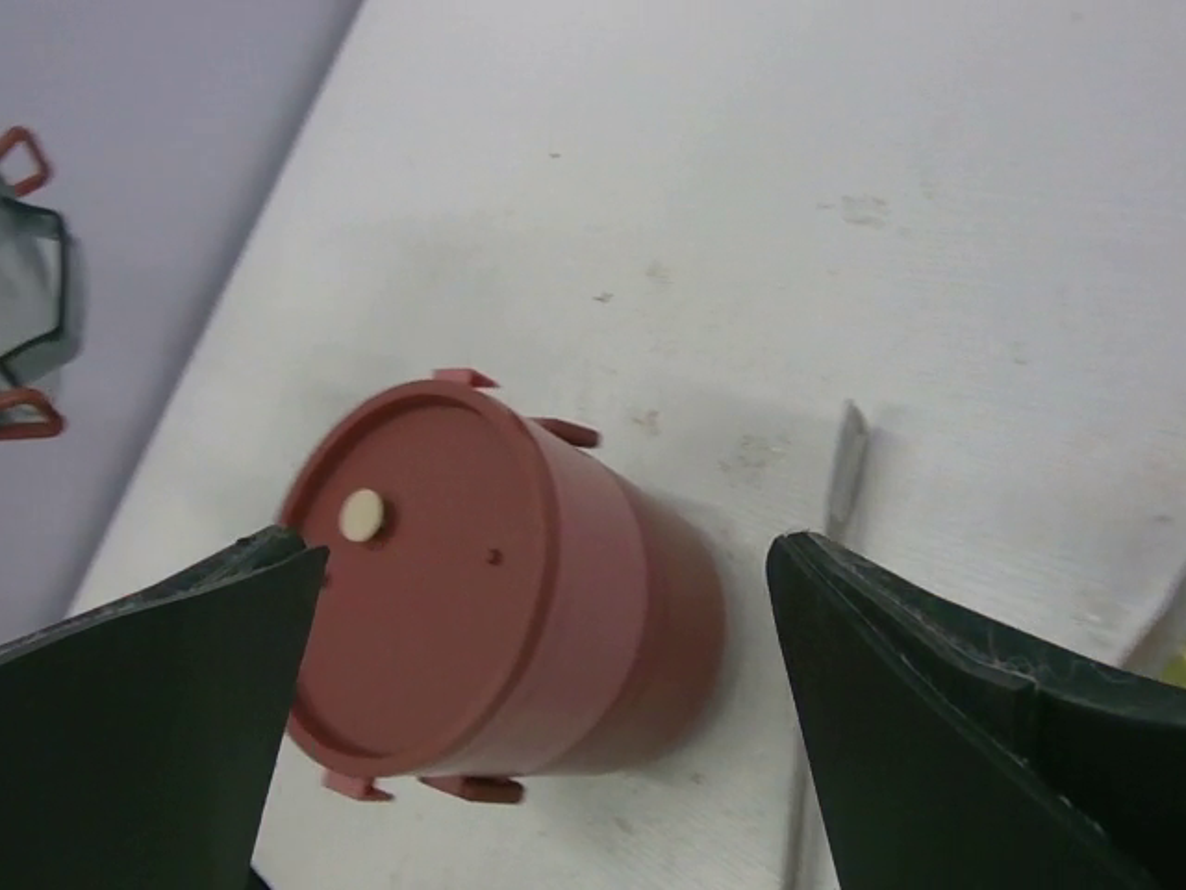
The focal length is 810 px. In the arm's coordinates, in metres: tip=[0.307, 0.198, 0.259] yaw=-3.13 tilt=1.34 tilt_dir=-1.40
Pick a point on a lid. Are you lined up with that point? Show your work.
Lid: pixel (423, 501)
Where the gripper would land if it went straight down: (884, 688)
Offset right in the picture ~ -0.121 m
Offset up in the picture ~ 0.060 m
Picture right, in the arm's axes = (cos(yaw), sin(yaw)) = (cos(-3.13), sin(-3.13)) = (-1.000, -0.012)
Picture up, in the arm's axes = (-sin(yaw), cos(yaw)) = (0.012, -1.000)
Move = offset right * picture right + offset up * picture up = -0.121 * (-1.000, -0.012) + 0.060 * (0.012, -1.000) = (0.122, -0.059) m
Goal = tip + move = (0.307, 0.198) + (0.122, -0.059) = (0.429, 0.139) m
Length of the move = sqrt(0.122**2 + (-0.059)**2) = 0.136 m
Lined up (within 0.02 m)? 0.136 >= 0.02, so no
